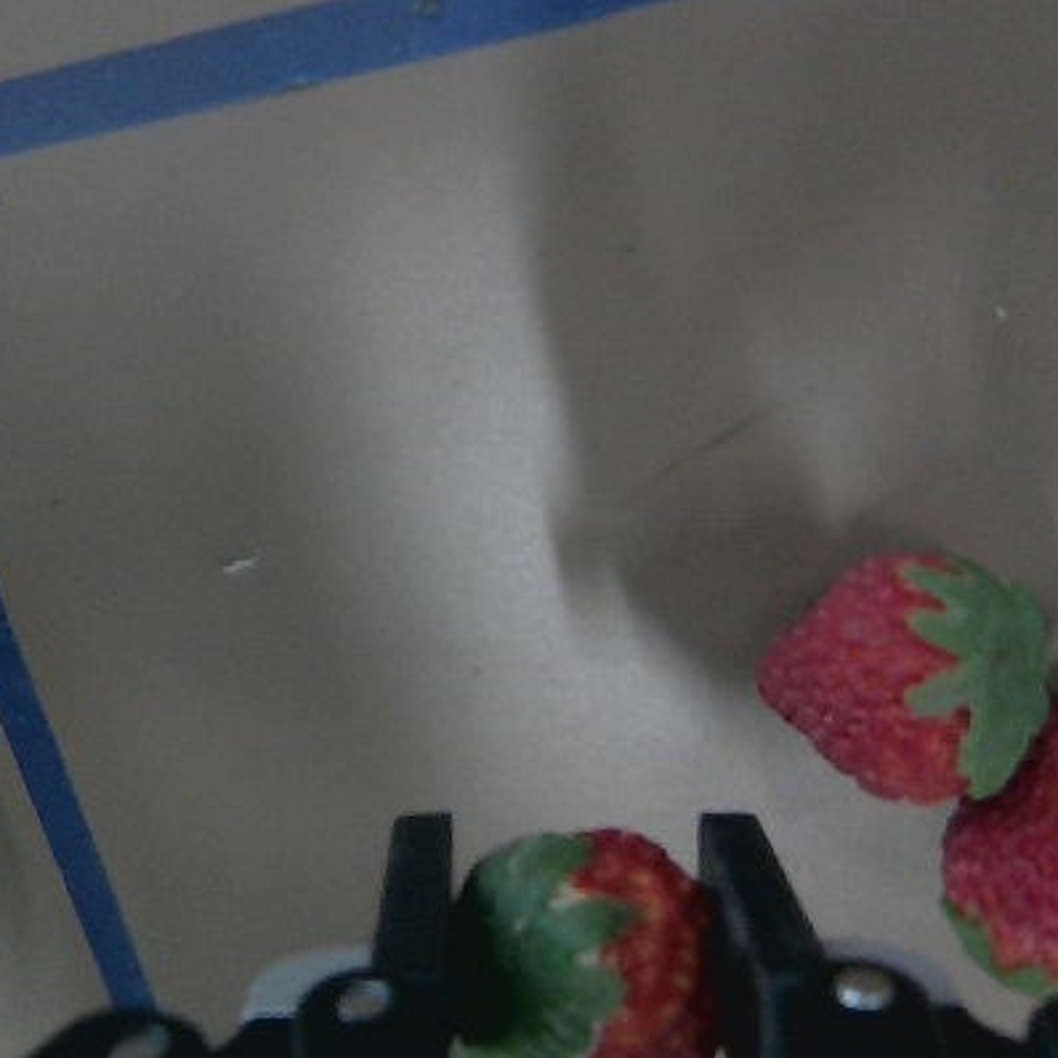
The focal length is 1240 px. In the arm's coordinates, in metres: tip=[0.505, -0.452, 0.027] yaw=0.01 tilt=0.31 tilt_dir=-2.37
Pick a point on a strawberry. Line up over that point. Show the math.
Strawberry: at (913, 676)
Spot straight below the gripper: (612, 752)
Offset right in the image ≈ 0.039 m
Offset up in the image ≈ 0.034 m
Image right, in the arm's axes = (cos(yaw), sin(yaw)) = (cos(0.01), sin(0.01)) = (1.000, 0.010)
Image up, in the arm's axes = (-sin(yaw), cos(yaw)) = (-0.010, 1.000)
Move = offset right × image right + offset up × image up = 0.039 × (1.000, 0.010) + 0.034 × (-0.010, 1.000) = (0.039, 0.034) m
Goal = tip + move = (0.505, -0.452) + (0.039, 0.034) = (0.544, -0.418) m
Length of the move = √(0.039² + 0.034²) = 0.052 m
Already lined up (within 0.02 m)? 0.052 ≥ 0.02, so no
